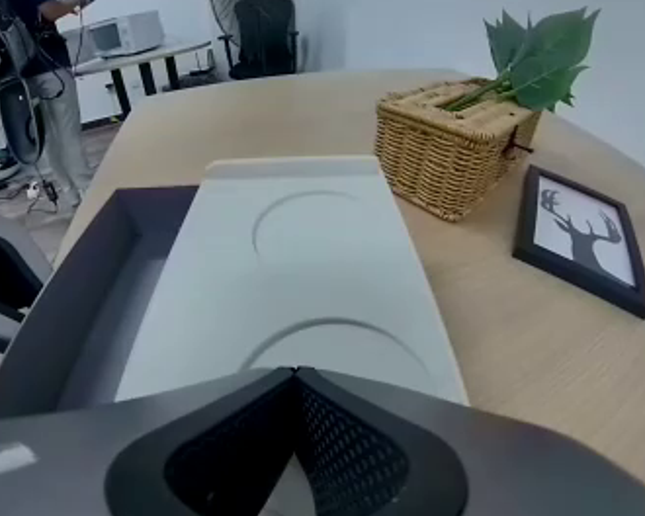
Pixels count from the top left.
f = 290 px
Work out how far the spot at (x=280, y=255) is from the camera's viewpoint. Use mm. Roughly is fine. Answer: Approx. 160 mm
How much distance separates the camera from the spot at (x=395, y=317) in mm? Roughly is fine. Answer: Approx. 132 mm
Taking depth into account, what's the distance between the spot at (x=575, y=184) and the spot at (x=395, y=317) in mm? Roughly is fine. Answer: Approx. 402 mm
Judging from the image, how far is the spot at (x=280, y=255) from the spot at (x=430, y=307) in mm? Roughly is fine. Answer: Approx. 82 mm
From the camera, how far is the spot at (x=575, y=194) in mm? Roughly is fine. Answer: Approx. 322 mm
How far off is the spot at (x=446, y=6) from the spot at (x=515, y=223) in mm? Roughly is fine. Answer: Approx. 967 mm
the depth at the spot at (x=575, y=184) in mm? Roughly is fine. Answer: Approx. 338 mm
